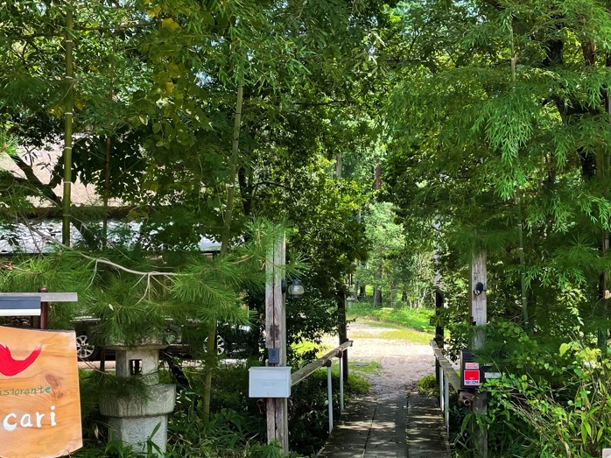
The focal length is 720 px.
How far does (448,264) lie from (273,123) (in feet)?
7.52

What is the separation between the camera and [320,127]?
8.13 metres

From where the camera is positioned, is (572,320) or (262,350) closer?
(572,320)

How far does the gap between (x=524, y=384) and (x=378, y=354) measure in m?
11.4

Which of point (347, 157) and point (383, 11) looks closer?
point (383, 11)

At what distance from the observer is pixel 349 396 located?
414 inches

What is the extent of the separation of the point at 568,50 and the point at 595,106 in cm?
128

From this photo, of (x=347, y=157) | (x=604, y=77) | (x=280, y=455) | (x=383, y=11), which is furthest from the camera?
(x=347, y=157)

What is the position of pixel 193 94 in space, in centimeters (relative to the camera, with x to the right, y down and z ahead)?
(-82, -98, 542)

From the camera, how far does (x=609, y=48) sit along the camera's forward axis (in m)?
4.77

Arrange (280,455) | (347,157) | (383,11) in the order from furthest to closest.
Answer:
(347,157) → (383,11) → (280,455)

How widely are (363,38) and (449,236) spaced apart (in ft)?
6.12

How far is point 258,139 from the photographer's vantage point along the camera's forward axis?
24.5 feet

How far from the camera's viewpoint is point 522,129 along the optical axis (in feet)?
15.0

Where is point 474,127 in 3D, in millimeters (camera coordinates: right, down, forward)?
(1116, -663, 4708)

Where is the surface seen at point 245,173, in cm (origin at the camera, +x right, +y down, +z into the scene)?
(-59, -54, 725)

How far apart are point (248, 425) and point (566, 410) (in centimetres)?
265

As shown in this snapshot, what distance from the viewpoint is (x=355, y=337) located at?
19.7 m

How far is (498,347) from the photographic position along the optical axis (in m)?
5.66

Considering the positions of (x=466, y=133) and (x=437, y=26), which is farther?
(x=437, y=26)

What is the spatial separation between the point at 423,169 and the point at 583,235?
66.5 inches

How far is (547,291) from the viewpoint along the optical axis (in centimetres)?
594

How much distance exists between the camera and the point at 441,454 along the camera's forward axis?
678 centimetres
